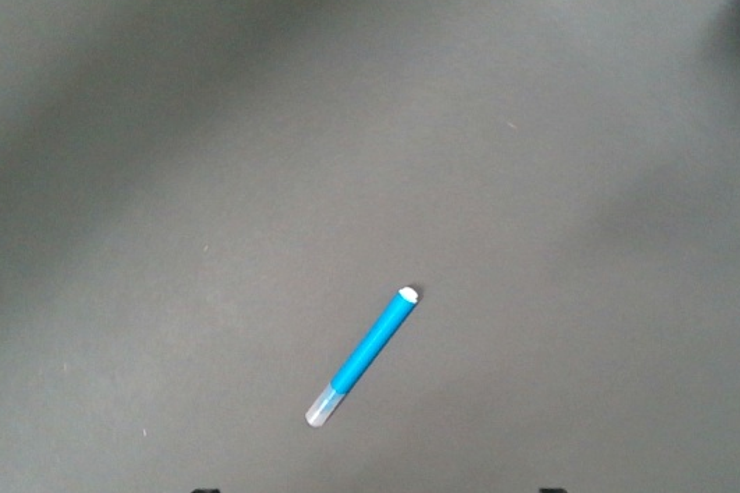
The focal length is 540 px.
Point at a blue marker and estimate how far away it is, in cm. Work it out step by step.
Position in the image: (363, 355)
Opposite edges: (311, 426), (413, 289)
Size in pixels = sqrt((413 - 311)**2 + (426 - 289)**2) = 171 px
Actual size ~ 13.8 cm
Distance from the camera = focal length * actual size / size in pixels = 540 * 13.8 / 171 = 43.6 cm
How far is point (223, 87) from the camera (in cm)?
37.7
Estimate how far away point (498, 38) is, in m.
0.362
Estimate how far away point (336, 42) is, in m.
0.367
